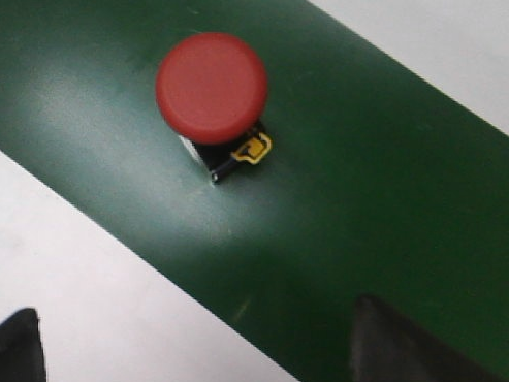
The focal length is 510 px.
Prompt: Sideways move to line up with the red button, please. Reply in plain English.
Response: I'd say 0.1 inches right.

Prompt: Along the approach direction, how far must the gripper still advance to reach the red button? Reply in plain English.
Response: Still 2.4 inches.

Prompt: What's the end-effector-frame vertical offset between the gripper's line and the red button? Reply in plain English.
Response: Around 1.9 inches up, I think.

